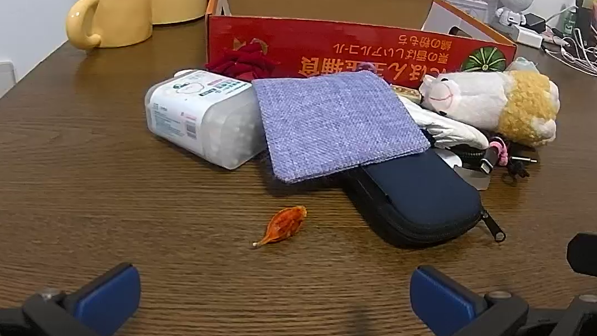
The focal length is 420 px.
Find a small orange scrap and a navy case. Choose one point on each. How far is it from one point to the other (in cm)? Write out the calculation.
Small orange scrap: at (286, 221), depth ≈ 22.9 cm
Navy case: at (413, 201), depth ≈ 22.6 cm
Offset across the image ≈ 7.3 cm
Depth offset = 22.9 − 22.6 = 0.3 cm
Total distance = √(offset across the image² + depth offset²) = √(7.3² + 0.3²) = 7.3 cm
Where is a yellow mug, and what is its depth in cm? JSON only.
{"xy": [112, 10], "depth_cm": 45.6}
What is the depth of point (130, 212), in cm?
24.0
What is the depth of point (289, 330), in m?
0.183
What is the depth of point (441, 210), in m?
0.223
